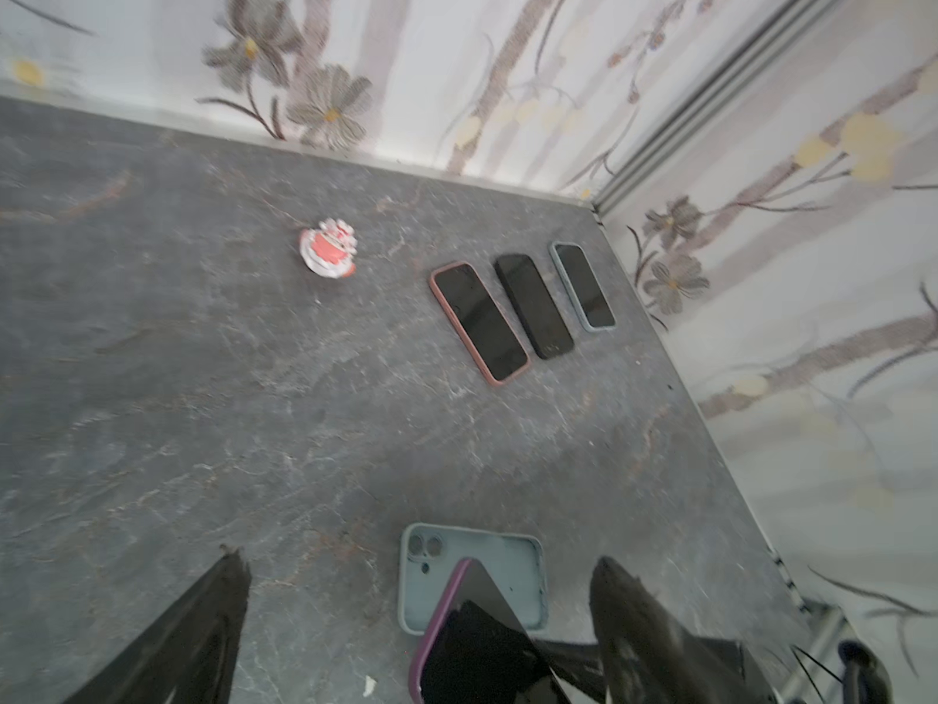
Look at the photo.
gripper lateral delta to the pink-cased phone at <498, 382> (m; count right as positive) = +0.10
depth to the pink phone case at <439, 617> (m) = 0.20
left or right the pink phone case at <439, 617> = right
